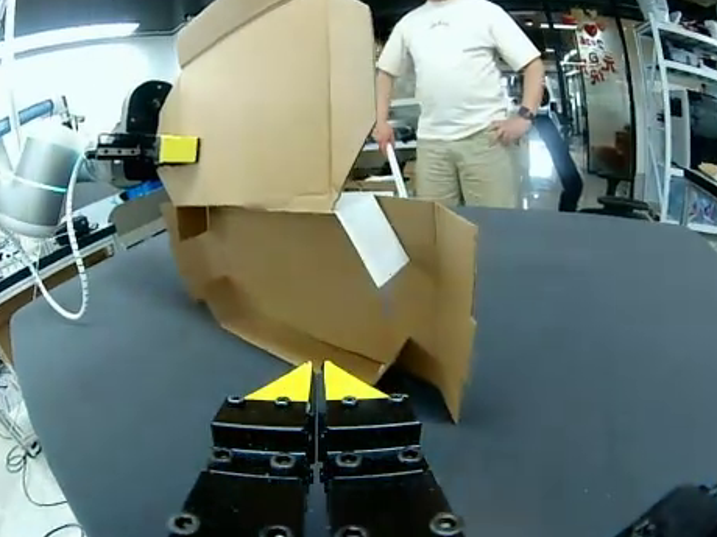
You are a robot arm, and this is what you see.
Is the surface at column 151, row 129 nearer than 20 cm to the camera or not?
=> no
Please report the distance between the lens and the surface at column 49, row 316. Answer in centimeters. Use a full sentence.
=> The surface at column 49, row 316 lies at roughly 36.4 cm from the camera.
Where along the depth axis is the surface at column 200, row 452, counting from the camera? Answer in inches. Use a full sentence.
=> The range from the camera to the surface at column 200, row 452 is 7.1 in.
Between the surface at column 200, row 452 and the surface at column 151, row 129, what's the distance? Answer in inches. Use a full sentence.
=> The distance of the surface at column 200, row 452 from the surface at column 151, row 129 is about 12.3 in.
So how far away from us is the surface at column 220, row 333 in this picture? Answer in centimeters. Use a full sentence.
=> The surface at column 220, row 333 lies at roughly 31.3 cm from the camera.
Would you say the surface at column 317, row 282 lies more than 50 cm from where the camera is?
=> no
